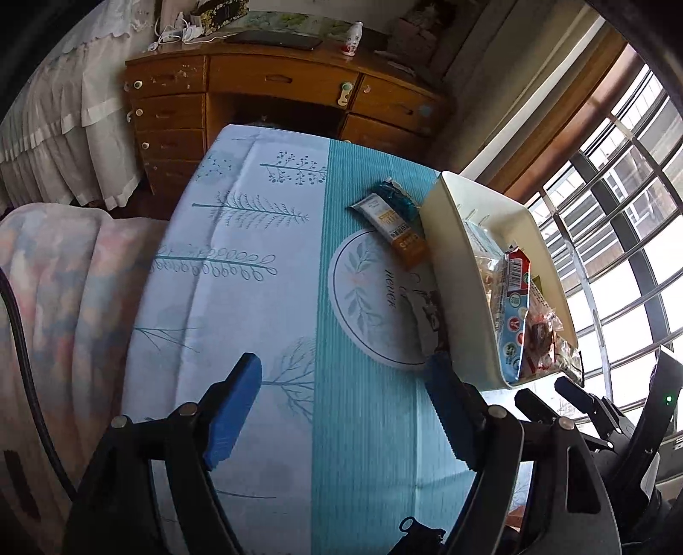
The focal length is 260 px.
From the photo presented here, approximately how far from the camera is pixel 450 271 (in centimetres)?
32.6

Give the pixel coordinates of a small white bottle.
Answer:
[351, 41]

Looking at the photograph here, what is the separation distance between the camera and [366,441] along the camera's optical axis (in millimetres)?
246

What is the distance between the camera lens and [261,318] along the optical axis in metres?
0.27

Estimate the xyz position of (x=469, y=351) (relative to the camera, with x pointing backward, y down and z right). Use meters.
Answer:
(-0.278, 0.072, 0.152)

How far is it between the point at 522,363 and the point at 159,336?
0.47m

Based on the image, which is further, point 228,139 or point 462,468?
point 228,139

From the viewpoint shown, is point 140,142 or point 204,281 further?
point 140,142

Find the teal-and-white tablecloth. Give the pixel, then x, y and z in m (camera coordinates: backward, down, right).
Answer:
(239, 299), at (-0.275, 0.010, -0.110)

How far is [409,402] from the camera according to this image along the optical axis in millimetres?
278

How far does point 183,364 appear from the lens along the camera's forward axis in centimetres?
22.6

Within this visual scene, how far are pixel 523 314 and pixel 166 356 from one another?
1.279ft

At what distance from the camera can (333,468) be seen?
22.4 cm

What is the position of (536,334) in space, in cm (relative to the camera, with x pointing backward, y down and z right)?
(-29.3, 6.3, 27.9)

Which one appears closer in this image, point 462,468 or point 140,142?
point 462,468

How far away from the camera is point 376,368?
28.7 centimetres

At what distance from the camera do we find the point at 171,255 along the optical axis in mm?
270

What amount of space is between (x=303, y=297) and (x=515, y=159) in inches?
31.93

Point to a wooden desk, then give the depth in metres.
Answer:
(278,86), 0.647 metres

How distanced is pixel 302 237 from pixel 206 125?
2.707ft
